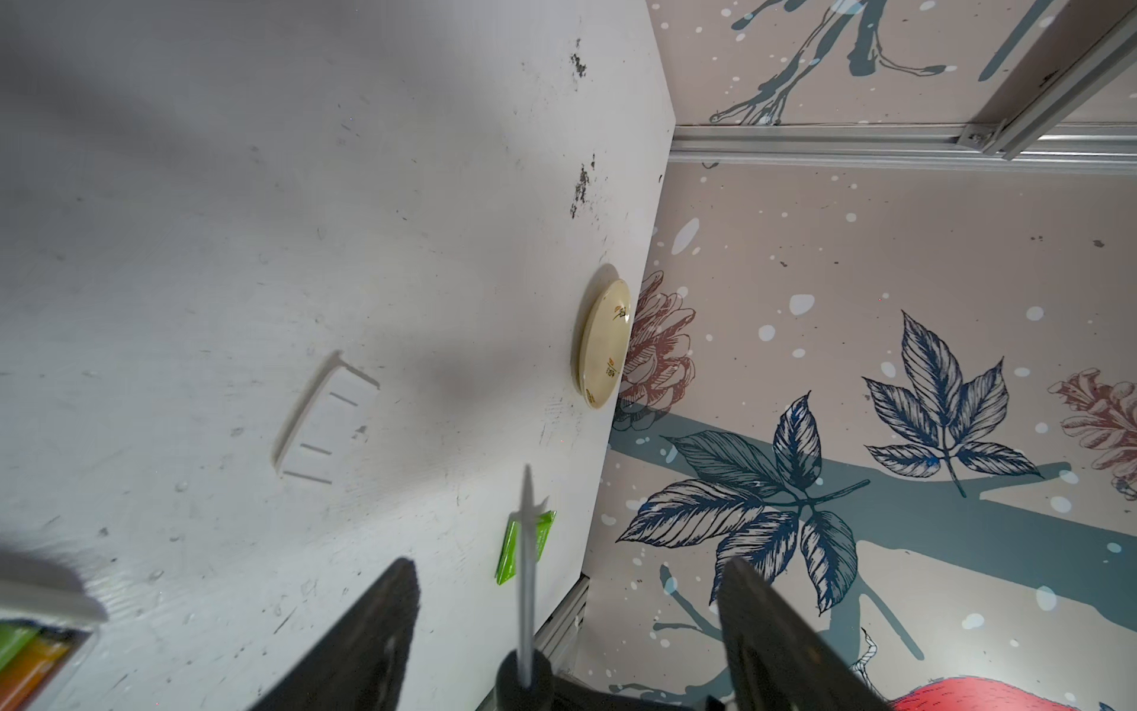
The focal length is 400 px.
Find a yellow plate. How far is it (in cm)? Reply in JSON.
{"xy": [601, 361], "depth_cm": 51.8}
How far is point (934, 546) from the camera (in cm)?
50.9
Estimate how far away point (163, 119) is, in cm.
11.9
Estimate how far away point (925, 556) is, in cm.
51.2
